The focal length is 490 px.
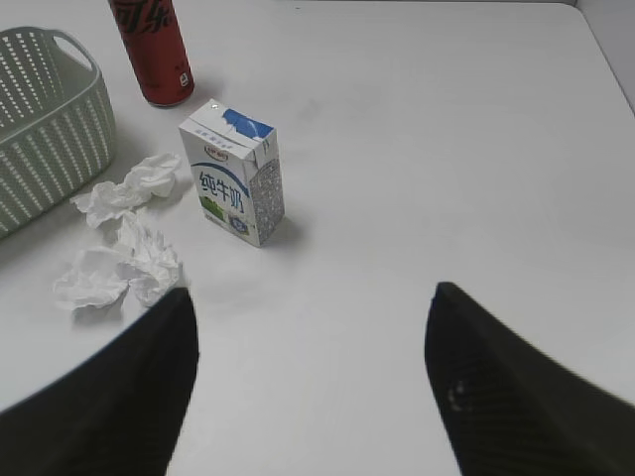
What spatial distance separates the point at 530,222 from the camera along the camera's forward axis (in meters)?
0.43

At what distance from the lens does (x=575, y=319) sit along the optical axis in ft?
1.21

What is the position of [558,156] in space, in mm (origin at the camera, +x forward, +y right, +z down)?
(474, 230, -62)

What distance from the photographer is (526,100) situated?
1.721ft

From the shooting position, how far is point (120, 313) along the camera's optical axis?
1.256 ft

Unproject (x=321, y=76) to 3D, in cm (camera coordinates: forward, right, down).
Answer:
(56.0, 0.3, -16.5)

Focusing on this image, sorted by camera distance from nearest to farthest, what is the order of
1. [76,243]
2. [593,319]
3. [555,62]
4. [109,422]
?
[109,422] → [593,319] → [76,243] → [555,62]

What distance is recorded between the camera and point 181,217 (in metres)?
0.44

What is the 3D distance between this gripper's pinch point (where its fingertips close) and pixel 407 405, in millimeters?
243

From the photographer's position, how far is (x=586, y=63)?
56.1cm

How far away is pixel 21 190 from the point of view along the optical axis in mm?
400

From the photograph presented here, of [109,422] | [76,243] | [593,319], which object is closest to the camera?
[109,422]

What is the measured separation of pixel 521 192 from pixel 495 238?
61mm

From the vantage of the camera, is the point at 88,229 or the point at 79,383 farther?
the point at 88,229

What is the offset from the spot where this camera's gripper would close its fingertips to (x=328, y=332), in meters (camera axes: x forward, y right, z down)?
(0.247, 0.008, 0.060)

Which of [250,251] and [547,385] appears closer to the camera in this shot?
[547,385]

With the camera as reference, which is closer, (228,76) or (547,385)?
(547,385)

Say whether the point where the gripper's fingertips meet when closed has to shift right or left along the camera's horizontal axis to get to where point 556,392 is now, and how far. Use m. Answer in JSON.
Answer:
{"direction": "right", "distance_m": 0.037}

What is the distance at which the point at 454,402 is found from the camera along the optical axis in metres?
0.10

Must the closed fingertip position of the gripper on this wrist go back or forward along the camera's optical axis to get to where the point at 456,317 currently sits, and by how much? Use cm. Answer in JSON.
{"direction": "back", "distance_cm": 2.1}

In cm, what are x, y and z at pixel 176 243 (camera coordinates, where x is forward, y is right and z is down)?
(42.4, -12.5, 2.0)

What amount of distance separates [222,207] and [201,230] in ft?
0.13

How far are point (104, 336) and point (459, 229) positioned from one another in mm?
300

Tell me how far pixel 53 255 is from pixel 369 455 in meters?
0.30

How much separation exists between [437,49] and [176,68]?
11.96 inches

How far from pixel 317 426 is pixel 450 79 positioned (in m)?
0.40

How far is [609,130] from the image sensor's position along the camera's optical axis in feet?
1.62
